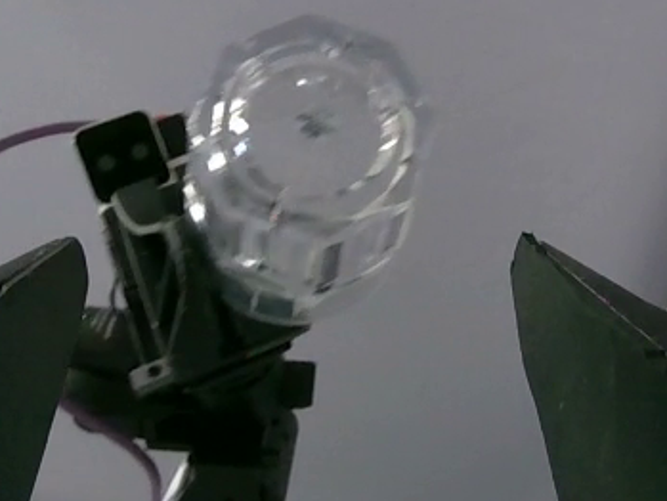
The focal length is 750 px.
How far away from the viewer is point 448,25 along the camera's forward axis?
25.85 inches

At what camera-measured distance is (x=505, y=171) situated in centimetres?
70.8

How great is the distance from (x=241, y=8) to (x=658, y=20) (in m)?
0.371

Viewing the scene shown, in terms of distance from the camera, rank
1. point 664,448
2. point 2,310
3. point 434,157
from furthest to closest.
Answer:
point 434,157
point 2,310
point 664,448

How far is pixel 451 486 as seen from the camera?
858 mm

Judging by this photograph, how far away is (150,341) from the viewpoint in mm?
339

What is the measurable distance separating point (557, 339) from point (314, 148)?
10.4 centimetres

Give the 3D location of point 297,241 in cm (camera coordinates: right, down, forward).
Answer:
(-1.0, -0.3, 21.6)

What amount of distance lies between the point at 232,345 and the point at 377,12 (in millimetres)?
435

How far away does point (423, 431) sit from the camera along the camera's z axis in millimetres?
832

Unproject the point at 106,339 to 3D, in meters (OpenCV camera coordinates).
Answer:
(-0.122, 0.047, 0.407)

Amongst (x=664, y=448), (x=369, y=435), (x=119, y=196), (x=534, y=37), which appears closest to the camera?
(x=664, y=448)

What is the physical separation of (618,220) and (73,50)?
0.543m

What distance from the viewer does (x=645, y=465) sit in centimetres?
9.3

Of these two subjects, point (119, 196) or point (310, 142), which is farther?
point (119, 196)

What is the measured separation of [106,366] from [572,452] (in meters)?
0.326

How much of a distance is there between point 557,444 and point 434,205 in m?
0.607

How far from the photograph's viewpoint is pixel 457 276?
75.6 cm

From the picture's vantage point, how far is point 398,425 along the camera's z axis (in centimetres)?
83.1

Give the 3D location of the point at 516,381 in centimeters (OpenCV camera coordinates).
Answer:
(19.0, 13.4, 80.1)

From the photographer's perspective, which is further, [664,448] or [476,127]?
[476,127]

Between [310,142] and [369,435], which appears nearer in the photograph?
[310,142]

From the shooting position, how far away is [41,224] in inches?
30.01
